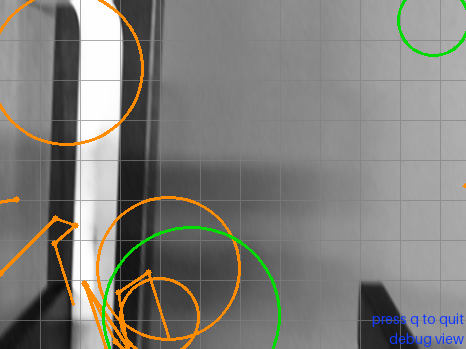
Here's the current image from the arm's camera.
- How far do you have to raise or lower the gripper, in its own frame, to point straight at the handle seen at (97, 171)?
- Up: 53 millimetres
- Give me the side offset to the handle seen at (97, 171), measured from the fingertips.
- Left: 31 millimetres
